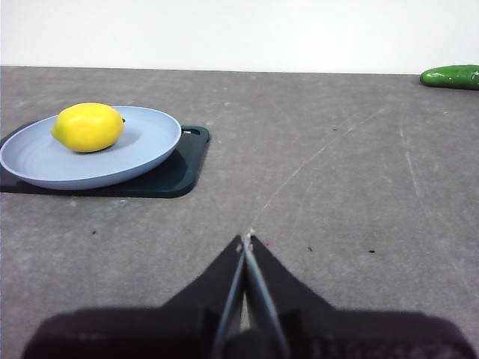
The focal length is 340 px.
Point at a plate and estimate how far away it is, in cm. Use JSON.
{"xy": [142, 152], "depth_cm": 41.3}
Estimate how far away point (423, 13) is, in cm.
65.7
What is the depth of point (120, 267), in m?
0.277
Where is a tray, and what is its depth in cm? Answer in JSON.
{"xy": [186, 161], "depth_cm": 40.4}
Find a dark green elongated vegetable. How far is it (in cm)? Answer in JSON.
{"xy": [450, 75], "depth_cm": 62.4}
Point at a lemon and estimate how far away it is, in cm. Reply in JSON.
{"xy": [88, 127], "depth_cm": 38.1}
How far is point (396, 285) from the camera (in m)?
0.262
